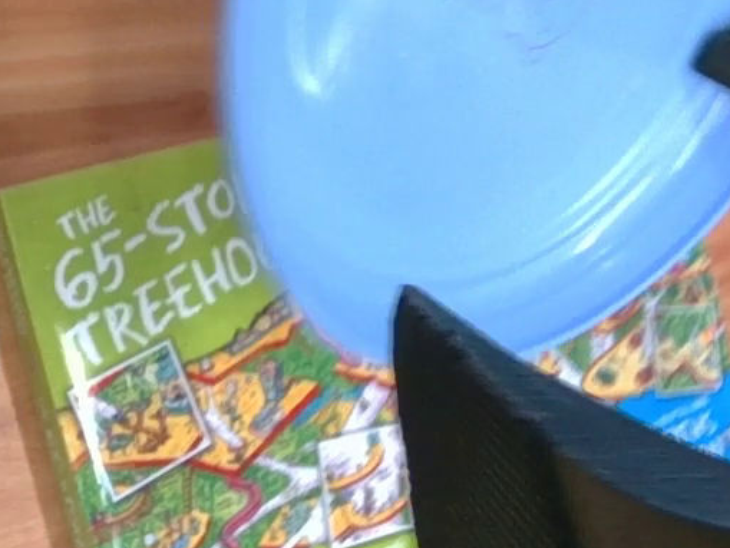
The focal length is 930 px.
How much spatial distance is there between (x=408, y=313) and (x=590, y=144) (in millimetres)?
145

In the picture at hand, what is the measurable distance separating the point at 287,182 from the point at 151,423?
0.135 m

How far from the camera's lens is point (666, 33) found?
0.266 m

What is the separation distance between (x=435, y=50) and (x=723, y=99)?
0.107 metres

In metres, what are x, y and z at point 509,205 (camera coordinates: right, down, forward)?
(0.037, -0.018, 0.256)

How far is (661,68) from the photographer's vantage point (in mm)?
271

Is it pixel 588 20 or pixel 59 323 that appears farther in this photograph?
pixel 59 323

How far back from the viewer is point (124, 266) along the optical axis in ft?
0.954

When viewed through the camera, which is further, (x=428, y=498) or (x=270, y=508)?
(x=270, y=508)

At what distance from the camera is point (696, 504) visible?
72 millimetres

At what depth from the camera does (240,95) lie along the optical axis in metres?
0.166

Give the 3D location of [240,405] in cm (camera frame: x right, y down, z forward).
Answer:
(-4.3, 4.4, 31.5)

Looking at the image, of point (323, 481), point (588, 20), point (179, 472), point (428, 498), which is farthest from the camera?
point (323, 481)

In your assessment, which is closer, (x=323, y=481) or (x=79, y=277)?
(x=79, y=277)

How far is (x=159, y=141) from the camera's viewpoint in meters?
0.327

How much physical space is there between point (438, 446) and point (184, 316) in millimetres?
194

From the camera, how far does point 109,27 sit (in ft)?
1.035

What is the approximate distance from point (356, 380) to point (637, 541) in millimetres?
275

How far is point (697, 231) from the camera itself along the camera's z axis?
0.284 meters

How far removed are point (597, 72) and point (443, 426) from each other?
0.162 metres

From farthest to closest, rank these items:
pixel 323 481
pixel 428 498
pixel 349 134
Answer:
pixel 323 481 > pixel 349 134 > pixel 428 498

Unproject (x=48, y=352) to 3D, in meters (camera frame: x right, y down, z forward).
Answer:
(-0.097, 0.024, 0.276)

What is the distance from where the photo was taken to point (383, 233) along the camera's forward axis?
225mm
